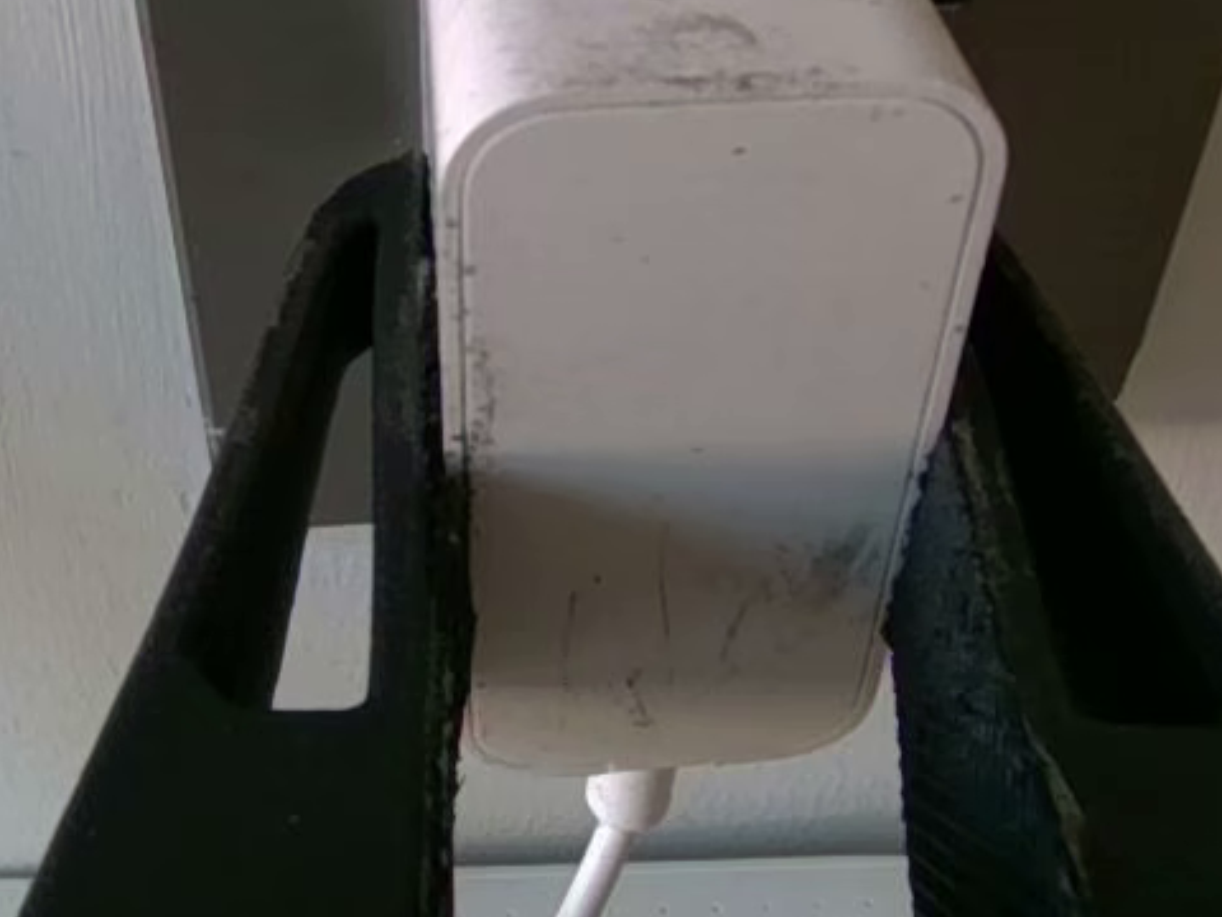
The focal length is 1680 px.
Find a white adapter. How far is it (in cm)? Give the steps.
Position in the image: (716, 141)
Edges: (439, 261), (988, 232)
Span in the image = sqrt((988 - 439)^2 + (261 - 232)^2) = 550 px
True span ≈ 2.9 cm
Distance from the camera = focal length * true span / span in the image = 1680 * 2.9 / 550 = 8.9 cm
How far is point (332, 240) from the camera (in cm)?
11.6
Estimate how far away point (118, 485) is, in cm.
16.7
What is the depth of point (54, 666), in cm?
18.3
